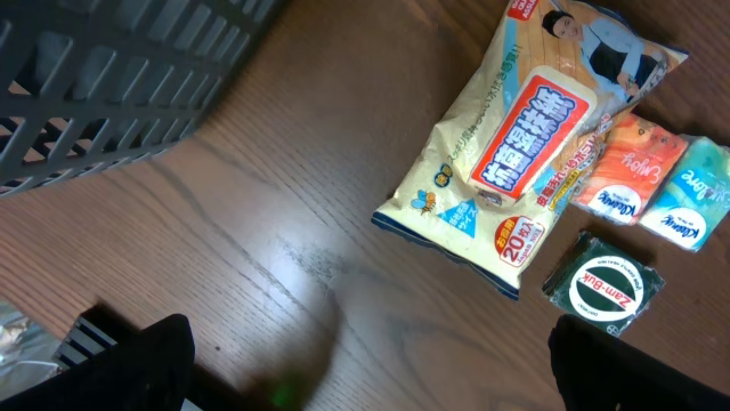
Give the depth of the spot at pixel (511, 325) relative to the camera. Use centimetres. 32.7
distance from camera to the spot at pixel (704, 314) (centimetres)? 31.0
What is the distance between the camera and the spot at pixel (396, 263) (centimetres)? 32.6
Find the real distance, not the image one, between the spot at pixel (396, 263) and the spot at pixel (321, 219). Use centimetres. 7.6
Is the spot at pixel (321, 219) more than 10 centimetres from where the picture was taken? yes
